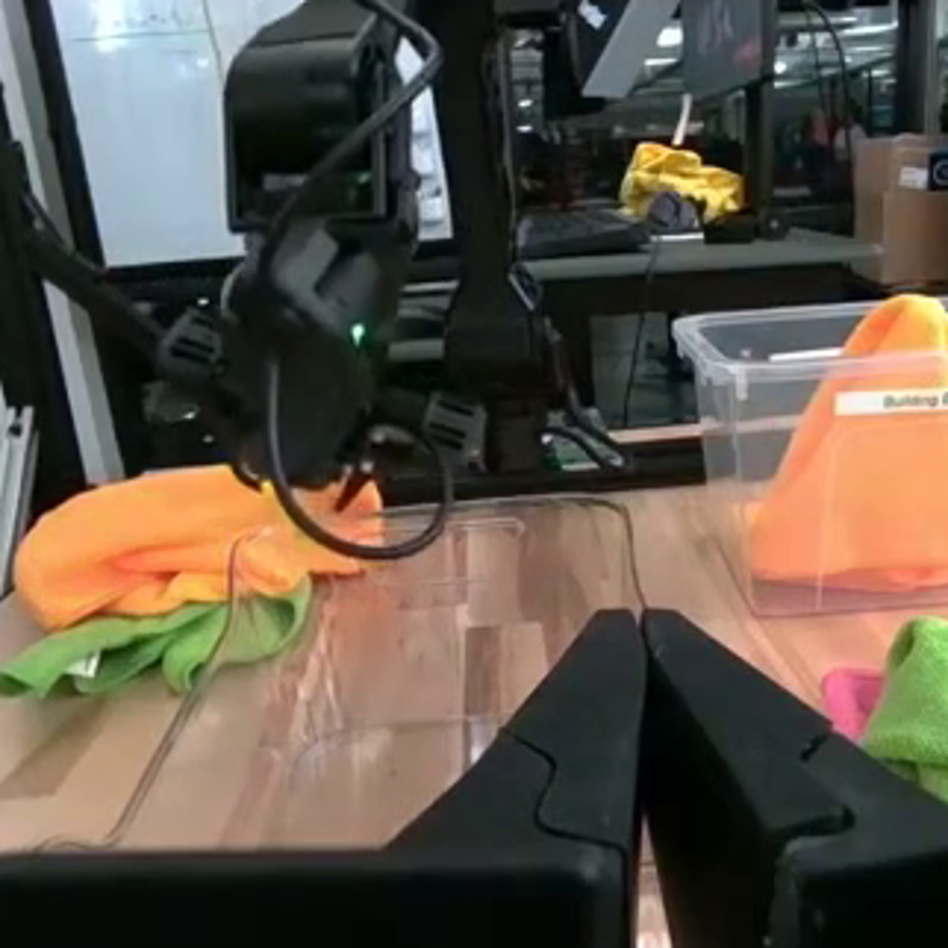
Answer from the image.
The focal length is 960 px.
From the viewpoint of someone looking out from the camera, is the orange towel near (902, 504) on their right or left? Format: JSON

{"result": "right"}

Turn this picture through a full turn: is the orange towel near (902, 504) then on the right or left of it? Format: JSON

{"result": "right"}

